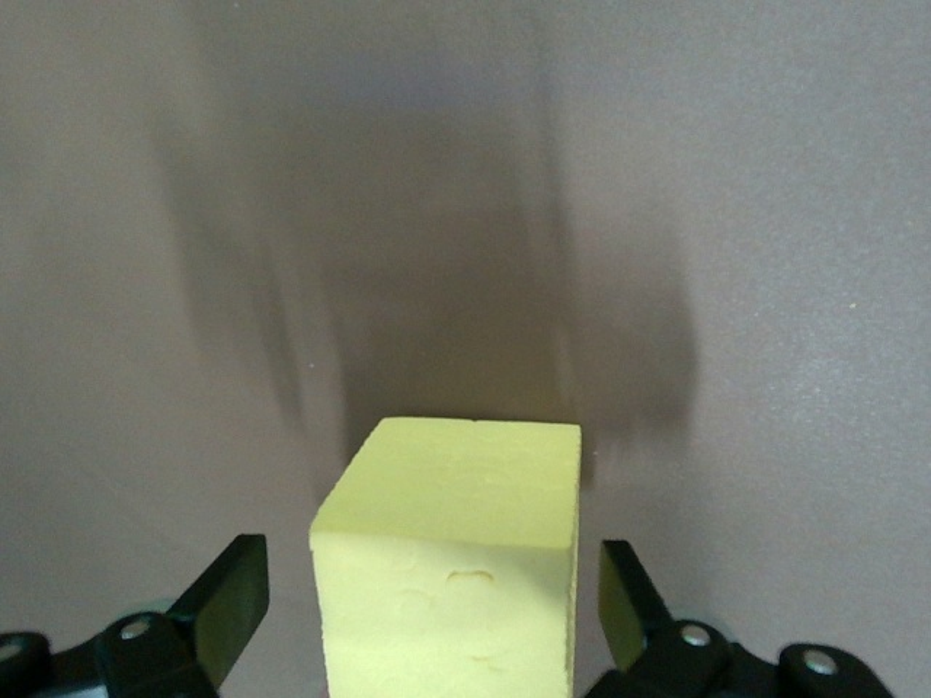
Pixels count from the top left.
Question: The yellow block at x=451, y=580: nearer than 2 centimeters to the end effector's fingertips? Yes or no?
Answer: no

